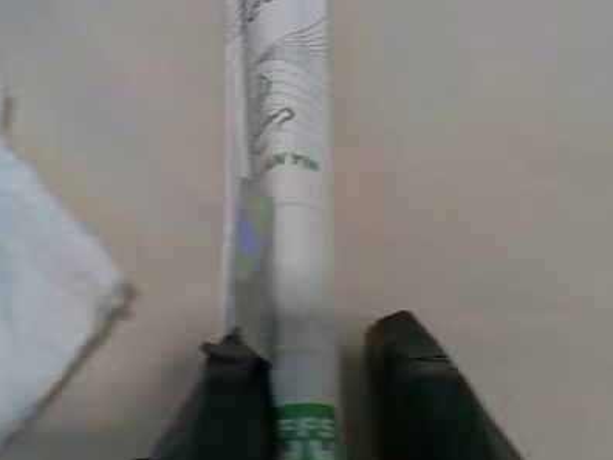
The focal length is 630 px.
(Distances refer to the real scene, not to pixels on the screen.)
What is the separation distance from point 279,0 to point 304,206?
0.147 feet

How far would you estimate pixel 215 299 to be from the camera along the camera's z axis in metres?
0.110

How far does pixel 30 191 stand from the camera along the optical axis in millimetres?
122

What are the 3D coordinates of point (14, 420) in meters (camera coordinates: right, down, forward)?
(-0.048, 0.031, 0.098)

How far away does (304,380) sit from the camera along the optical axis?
0.080 meters

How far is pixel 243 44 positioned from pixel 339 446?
7.3 centimetres

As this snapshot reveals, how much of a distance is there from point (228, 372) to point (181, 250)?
0.139 feet

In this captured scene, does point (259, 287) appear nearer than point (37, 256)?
Yes

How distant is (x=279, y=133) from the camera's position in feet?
0.335

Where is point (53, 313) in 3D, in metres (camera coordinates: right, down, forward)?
(-0.045, 0.015, 0.108)

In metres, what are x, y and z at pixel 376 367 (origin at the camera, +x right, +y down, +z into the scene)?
(0.009, 0.019, 0.086)

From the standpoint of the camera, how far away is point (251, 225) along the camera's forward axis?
0.095 m

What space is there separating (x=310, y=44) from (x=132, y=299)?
56 mm

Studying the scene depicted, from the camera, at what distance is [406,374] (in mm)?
77

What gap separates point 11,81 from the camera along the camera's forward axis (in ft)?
0.457

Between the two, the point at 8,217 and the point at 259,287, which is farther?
the point at 8,217

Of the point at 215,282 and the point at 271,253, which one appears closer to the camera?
the point at 271,253

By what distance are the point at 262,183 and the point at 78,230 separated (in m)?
0.041

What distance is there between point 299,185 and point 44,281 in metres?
0.051

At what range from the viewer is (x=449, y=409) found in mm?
72

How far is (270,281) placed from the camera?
88 mm
